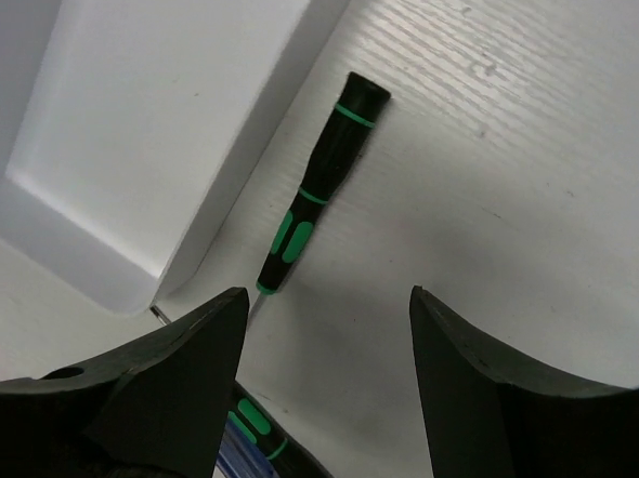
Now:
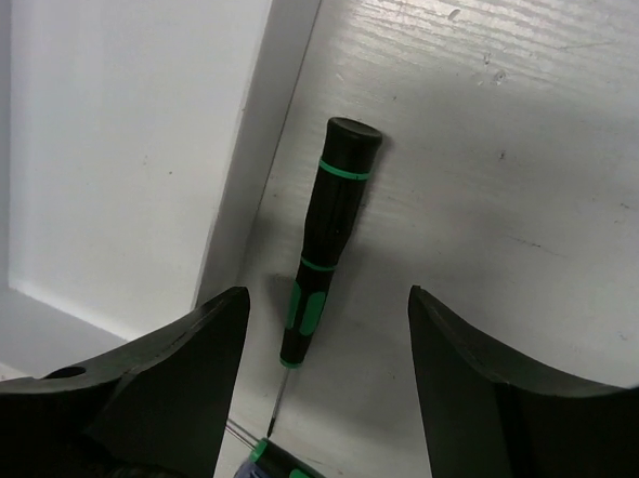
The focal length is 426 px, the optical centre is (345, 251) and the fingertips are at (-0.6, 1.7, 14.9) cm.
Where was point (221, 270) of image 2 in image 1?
[226, 187]
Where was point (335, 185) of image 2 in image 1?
[344, 126]
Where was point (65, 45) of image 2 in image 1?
out of view
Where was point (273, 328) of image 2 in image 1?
[257, 249]
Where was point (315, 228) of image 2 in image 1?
[320, 161]
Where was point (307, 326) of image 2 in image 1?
[290, 253]
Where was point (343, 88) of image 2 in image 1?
[365, 51]
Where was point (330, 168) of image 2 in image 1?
[345, 110]
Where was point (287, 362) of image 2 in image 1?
[263, 287]
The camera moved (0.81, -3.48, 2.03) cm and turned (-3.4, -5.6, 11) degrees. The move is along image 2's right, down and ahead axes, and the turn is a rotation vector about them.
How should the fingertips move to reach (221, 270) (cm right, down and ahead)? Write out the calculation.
In image 1: (226, 187)
Lens distortion: small
With the camera's turn undone = (226, 187) rotated by (3.4, 5.6, -11) degrees = (257, 183)
Shift in y = 183 - 270 = -87 px
Pixels from centre = 183 - 251 = -68 px
Depth = (focal length × move down - pixels from centre × move ahead) / shift = (426 × (-3.48) - (-68) × 2.03) / (-87) = (-1482.48 - (-138.04)) / (-87) = -1344.44 / (-87) = 15.5 cm
Right of the camera = (x - centre x) × depth / focal length = (221 - 345) × 15.5 / 426 = -4.5 cm
Down from the camera = (y - centre y) × depth / focal length = (270 - 251) × 15.5 / 426 = 0.7 cm
From the fingertips = (right, down, depth) - fingertips = (-4.5, 0.7, 15.5) - (-0.6, 1.7, 14.9) = (-3.9, -1.0, 0.6) cm
Between the fingers? maybe
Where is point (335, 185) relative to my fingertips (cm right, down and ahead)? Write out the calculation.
In image 1: (344, 126)
Lens distortion: small
With the camera's turn undone = (344, 126) rotated by (3.4, 5.6, -11) degrees = (359, 96)
Shift in y = 96 - 185 = -89 px
Pixels from centre = 96 - 251 = -155 px
Depth = (focal length × move down - pixels from centre × move ahead) / shift = (426 × (-3.48) - (-155) × 2.03) / (-89) = (-1482.48 - (-314.65)) / (-89) = -1167.83 / (-89) = 13.1 cm
Right of the camera = (x - centre x) × depth / focal length = (335 - 345) × 13.1 / 426 = -0.3 cm
Down from the camera = (y - centre y) × depth / focal length = (185 - 251) × 13.1 / 426 = -2.0 cm
From the fingertips = (right, down, depth) - fingertips = (-0.3, -2.0, 13.1) - (-0.6, 1.7, 14.9) = (0.3, -3.7, -1.8) cm
Between the fingers? no
